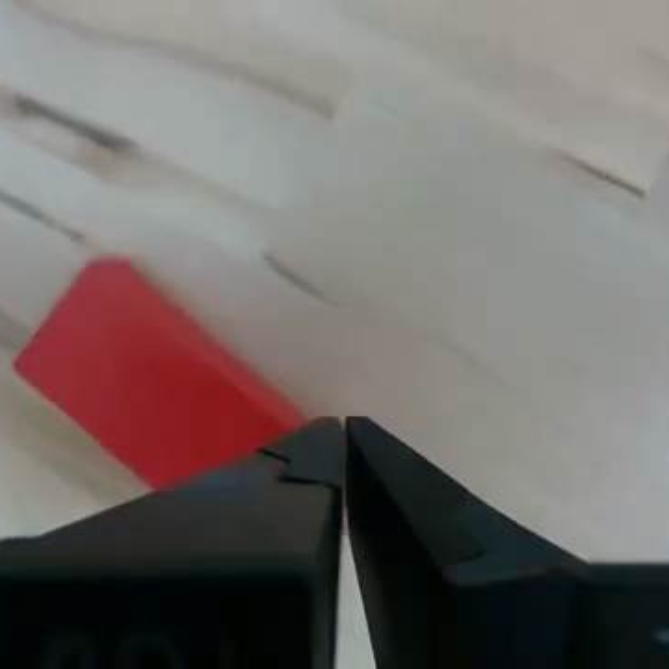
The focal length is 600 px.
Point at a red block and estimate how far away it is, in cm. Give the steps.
Position in the image: (181, 411)
Edge pixels: (105, 446), (204, 332)
Size in pixels = √((204 − 105)² + (446 − 332)²) = 151 px
Physical size ≈ 3.2 cm
Depth = focal length × physical size / size in pixels = 600 × 3.2 / 151 = 12.7 cm
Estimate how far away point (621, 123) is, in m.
0.12
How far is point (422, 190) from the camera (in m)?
0.12
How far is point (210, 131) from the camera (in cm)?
12.8
